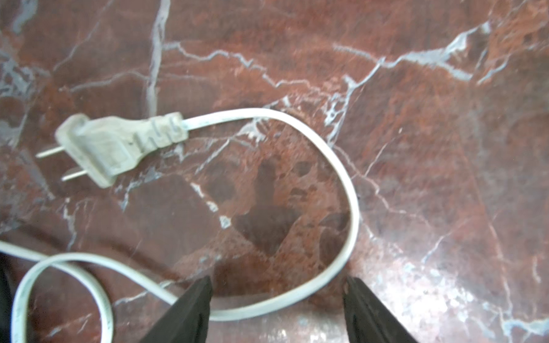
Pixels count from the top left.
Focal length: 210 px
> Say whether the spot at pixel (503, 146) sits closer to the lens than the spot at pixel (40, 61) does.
yes
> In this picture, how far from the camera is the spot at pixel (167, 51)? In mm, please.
103 millimetres
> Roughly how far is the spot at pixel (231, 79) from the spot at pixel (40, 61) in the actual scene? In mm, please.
105 millimetres
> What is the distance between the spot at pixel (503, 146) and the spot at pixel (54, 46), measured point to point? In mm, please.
222 millimetres
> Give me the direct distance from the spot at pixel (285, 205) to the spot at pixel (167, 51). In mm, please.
92 millimetres
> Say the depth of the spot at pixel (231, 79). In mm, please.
100 millimetres
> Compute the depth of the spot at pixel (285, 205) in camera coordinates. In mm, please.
99 millimetres
